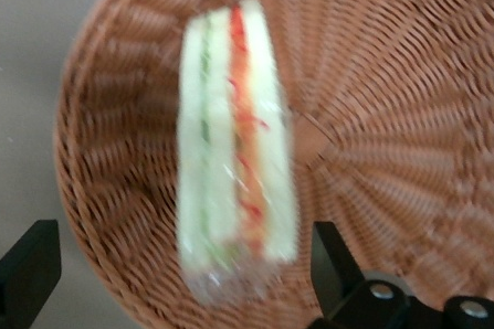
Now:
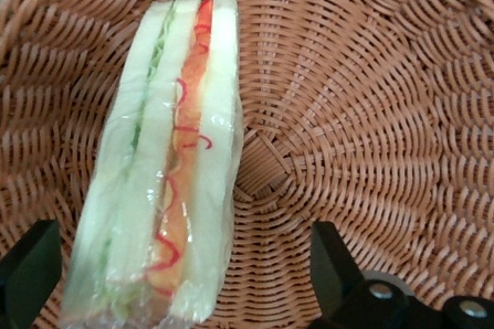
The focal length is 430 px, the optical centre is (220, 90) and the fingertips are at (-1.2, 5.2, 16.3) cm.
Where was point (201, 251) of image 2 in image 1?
[279, 209]
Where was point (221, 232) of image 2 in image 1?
[290, 192]
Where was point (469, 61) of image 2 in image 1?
[472, 15]
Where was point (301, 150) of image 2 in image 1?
[340, 119]
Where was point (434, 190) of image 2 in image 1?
[465, 131]
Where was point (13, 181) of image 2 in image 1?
[106, 189]
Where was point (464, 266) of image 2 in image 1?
out of view
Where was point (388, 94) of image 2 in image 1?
[407, 56]
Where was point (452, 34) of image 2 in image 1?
out of view
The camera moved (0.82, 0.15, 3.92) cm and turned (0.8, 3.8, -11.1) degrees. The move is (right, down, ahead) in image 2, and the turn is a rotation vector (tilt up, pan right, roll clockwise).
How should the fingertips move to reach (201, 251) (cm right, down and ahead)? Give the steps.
Match in image 1: (279, 209)
Lens distortion: small
With the camera's turn undone = (279, 209) rotated by (-0.8, -3.8, 11.1) degrees = (226, 221)
Shift in y = 221 − 251 = -30 px
Pixels from centre = 221 − 90 = 131 px
Depth = (focal length × move down − pixels from centre × move ahead) / shift = (430 × 0.15 − 131 × 3.92) / (-30) = (64.5 − 513.52) / (-30) = -449.02 / (-30) = 15.0 cm
Right of the camera = (x − centre x) × depth / focal length = (201 − 220) × 15.0 / 430 = -0.7 cm
Down from the camera = (y − centre y) × depth / focal length = (251 − 90) × 15.0 / 430 = 5.6 cm
From the fingertips = (right, down, depth) − fingertips = (-0.7, 5.6, 15.0) − (-1.2, 5.2, 16.3) = (0.5, 0.4, -1.3) cm
Would closing now pinch that exact spot? yes
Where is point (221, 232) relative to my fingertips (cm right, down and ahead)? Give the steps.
Match in image 1: (290, 192)
Lens distortion: small
With the camera's turn undone = (290, 192) rotated by (-0.8, -3.8, 11.1) degrees = (240, 206)
Shift in y = 206 − 232 = -26 px
Pixels from centre = 206 − 90 = 116 px
Depth = (focal length × move down − pixels from centre × move ahead) / shift = (430 × 0.15 − 116 × 3.92) / (-26) = (64.5 − 454.72) / (-26) = -390.22 / (-26) = 15.0 cm
Right of the camera = (x − centre x) × depth / focal length = (221 − 220) × 15.0 / 430 = 0.0 cm
Down from the camera = (y − centre y) × depth / focal length = (232 − 90) × 15.0 / 430 = 5.0 cm
From the fingertips = (right, down, depth) − fingertips = (0.0, 5.0, 15.0) − (-1.2, 5.2, 16.3) = (1.2, -0.2, -1.3) cm
Would closing now pinch that exact spot? yes
